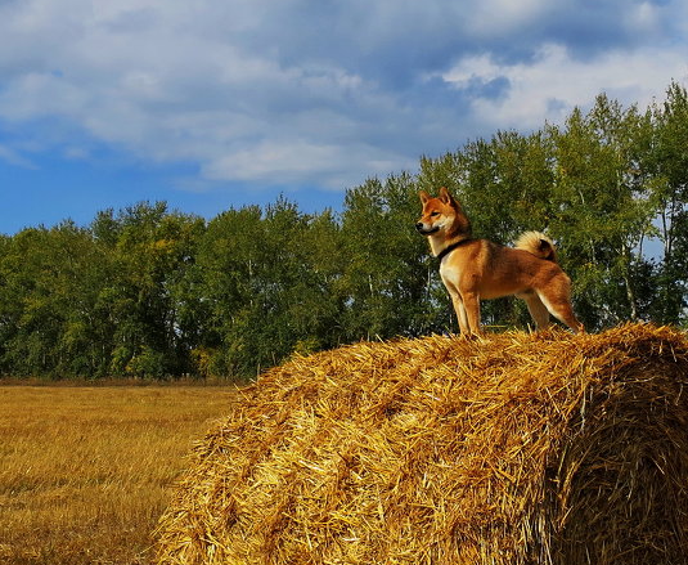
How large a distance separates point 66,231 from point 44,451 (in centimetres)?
5895

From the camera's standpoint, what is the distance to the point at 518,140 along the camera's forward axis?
48.7m

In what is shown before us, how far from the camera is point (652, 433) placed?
418 centimetres

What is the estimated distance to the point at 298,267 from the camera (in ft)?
186

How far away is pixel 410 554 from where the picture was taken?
357 centimetres

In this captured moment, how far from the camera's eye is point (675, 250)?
141 ft

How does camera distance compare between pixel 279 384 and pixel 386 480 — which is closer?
pixel 386 480

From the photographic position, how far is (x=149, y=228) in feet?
226

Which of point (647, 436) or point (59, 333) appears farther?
point (59, 333)

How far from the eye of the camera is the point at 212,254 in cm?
6110

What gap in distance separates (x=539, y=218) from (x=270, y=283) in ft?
67.5

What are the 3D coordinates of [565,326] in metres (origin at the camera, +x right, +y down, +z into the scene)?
(1.70, 0.33, 6.49)

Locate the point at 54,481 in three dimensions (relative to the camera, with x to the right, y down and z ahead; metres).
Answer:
(-4.32, 3.00, 13.06)

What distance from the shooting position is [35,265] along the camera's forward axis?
2961 inches

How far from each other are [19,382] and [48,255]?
1309cm

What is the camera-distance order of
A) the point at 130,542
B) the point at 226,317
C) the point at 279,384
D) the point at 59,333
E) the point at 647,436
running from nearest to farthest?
the point at 647,436 → the point at 279,384 → the point at 130,542 → the point at 226,317 → the point at 59,333

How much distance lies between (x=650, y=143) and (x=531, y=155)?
604cm

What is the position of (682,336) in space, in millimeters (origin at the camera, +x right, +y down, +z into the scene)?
(1827, 289, 4518)

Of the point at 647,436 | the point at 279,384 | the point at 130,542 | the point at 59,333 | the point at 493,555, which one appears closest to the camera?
the point at 493,555

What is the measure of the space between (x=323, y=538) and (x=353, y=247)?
46.5 m

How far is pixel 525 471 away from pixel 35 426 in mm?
20474

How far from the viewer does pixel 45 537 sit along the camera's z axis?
9165 millimetres

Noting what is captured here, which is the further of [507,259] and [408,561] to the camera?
[507,259]
